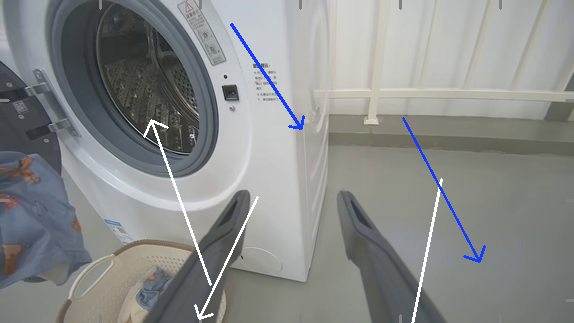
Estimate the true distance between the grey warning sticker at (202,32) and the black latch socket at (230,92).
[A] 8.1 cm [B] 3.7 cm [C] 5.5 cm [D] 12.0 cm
[A]
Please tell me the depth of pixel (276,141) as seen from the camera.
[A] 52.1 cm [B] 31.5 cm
[B]
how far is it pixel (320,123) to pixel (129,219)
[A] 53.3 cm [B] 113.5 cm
[A]
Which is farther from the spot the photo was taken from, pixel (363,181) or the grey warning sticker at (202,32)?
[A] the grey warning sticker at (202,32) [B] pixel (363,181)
[B]
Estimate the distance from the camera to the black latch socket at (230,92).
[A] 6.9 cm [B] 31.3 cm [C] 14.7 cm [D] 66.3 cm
[B]
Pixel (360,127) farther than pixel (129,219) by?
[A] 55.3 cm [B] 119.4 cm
[A]
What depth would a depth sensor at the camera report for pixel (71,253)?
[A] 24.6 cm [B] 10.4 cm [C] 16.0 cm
[A]
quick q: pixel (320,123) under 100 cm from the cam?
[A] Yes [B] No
[A]
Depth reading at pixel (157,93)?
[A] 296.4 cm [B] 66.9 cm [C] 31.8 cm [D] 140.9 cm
[B]
